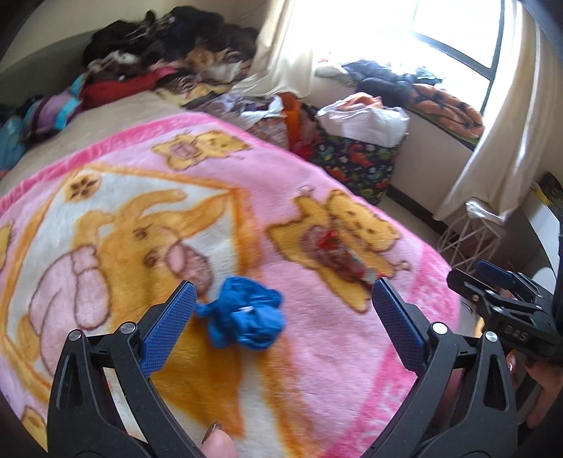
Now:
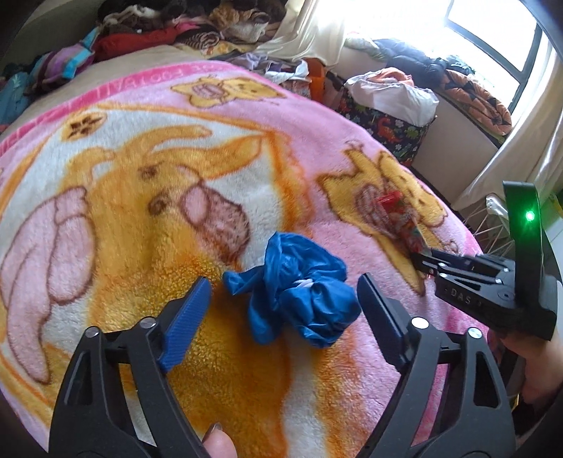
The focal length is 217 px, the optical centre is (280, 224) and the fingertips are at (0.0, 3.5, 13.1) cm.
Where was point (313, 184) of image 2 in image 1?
[263, 234]
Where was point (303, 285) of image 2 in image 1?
[244, 310]
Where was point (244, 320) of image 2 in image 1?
[206, 333]
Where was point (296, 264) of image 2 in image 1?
[241, 296]
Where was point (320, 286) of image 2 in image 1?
[255, 311]
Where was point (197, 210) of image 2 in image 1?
[177, 263]
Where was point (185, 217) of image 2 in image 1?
[169, 269]
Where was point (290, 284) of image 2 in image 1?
[235, 309]
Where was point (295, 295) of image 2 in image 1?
[236, 316]
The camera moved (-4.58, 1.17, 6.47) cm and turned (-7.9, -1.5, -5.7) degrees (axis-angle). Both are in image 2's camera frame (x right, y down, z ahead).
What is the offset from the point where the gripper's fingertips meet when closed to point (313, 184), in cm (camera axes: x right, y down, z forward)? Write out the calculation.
Same point in image 1: (263, 234)
Lens distortion: small
Without the rotation = (263, 234) rotated by (7.9, 1.5, 5.7) degrees = (269, 203)
Parallax in x = 269 − 313 = -44 px
Pixels from centre = 269 − 280 = -11 px
Depth = (focal length × move right − pixels from centre × move ahead) / parallax = (217 × (-4.58) − (-11) × 6.47) / (-44) = (-993.86 − (-71.17)) / (-44) = -922.69 / (-44) = 21.0 cm
Right of the camera = (x − centre x) × depth / focal length = (313 − 280) × 21.0 / 217 = 3.2 cm
Down from the camera = (y − centre y) × depth / focal length = (184 − 224) × 21.0 / 217 = -3.9 cm
Offset = (right, down, depth) − fingertips = (3.2, -3.9, 21.0) − (0.0, 3.5, 13.1) = (3.2, -7.4, 7.9) cm
Would the fingertips close on that exact spot? no
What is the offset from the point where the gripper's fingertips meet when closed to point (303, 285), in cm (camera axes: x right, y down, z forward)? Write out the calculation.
Same point in image 1: (244, 310)
Lens distortion: too large to triangulate
Depth by eye ≈ 11.4 cm
Right of the camera = (x − centre x) × depth / focal length = (303 − 280) × 11.4 / 217 = 1.2 cm
Down from the camera = (y − centre y) × depth / focal length = (285 − 224) × 11.4 / 217 = 3.2 cm
Offset = (right, down, depth) − fingertips = (1.2, 3.2, 11.4) − (0.0, 3.5, 13.1) = (1.2, -0.3, -1.7) cm
Would the fingertips close on that exact spot? yes
